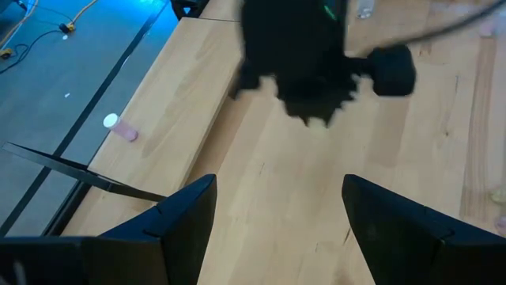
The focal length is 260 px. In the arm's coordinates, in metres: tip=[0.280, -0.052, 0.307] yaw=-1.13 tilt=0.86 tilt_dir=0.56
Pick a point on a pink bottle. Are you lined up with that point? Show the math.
Pink bottle: at (115, 123)
Going straight down, the gripper lands at: (291, 258)
Gap right in the picture ≈ -0.284 m
Gap up in the picture ≈ 0.205 m
Picture right, in the arm's axes = (cos(yaw), sin(yaw)) = (cos(-1.13), sin(-1.13)) = (0.427, -0.904)
Picture up, in the arm's axes = (-sin(yaw), cos(yaw)) = (0.904, 0.427)
Move = gap right × picture right + gap up × picture up = -0.284 × (0.427, -0.904) + 0.205 × (0.904, 0.427) = (0.064, 0.344) m
Target = tip + move = (0.280, -0.052) + (0.064, 0.344) = (0.344, 0.292) m
Distance to move = √(0.064² + 0.344²) = 0.350 m
Lined up (within 0.02 m)? 0.350 ≥ 0.02, so no
